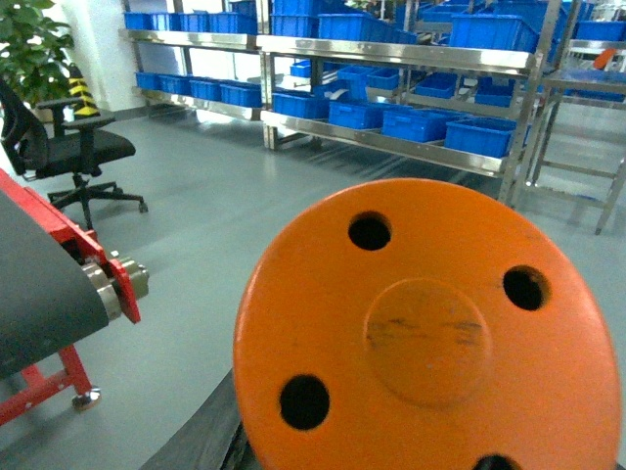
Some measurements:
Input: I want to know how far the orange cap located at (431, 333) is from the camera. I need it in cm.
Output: 7.5 cm
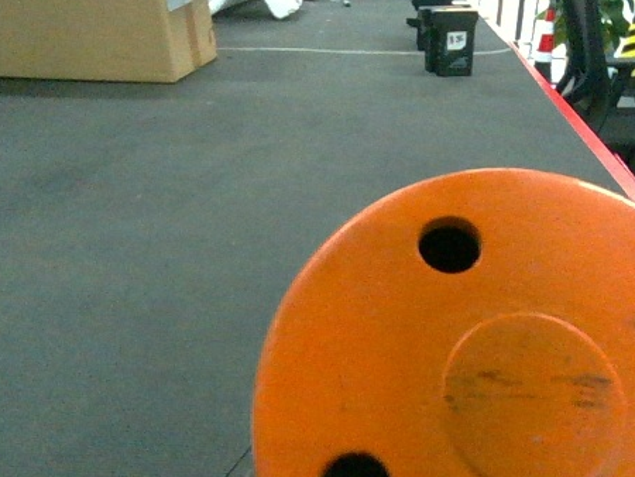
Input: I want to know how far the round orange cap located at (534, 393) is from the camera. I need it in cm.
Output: 6.7 cm
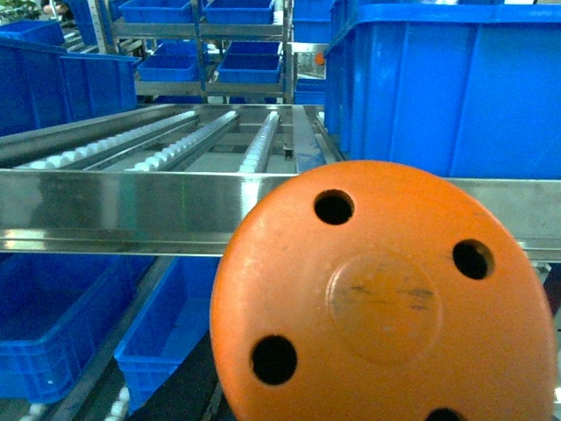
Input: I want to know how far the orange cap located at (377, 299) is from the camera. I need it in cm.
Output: 6.8 cm
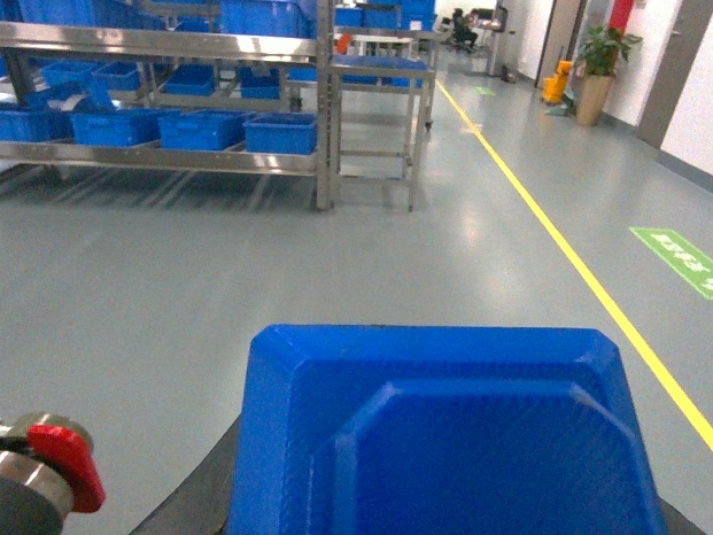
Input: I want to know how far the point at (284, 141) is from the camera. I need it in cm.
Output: 243.2 cm
